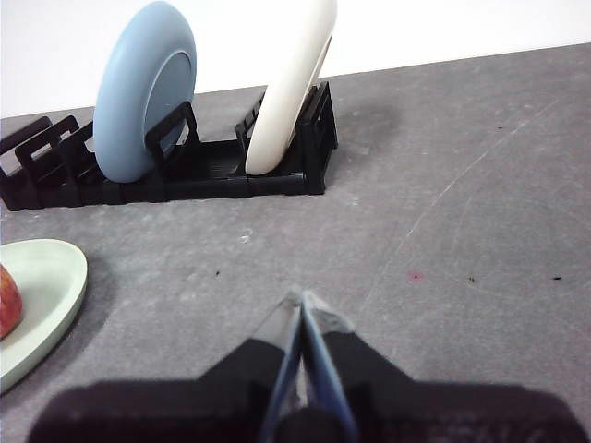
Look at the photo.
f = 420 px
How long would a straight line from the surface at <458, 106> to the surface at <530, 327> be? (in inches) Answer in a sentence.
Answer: The Euclidean distance from the surface at <458, 106> to the surface at <530, 327> measures 14 inches.
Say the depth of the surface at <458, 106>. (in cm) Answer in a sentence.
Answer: Relative to the camera, the surface at <458, 106> sits at a depth of 53 centimetres.
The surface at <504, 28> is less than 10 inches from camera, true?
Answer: No.
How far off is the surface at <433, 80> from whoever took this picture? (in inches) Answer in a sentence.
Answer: The distance from the camera to the surface at <433, 80> is 24 inches.
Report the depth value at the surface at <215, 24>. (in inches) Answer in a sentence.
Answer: The distance between the lens and the surface at <215, 24> is 29 inches.
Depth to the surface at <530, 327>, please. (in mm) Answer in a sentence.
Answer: From where the picture was taken, the surface at <530, 327> is about 244 millimetres away.
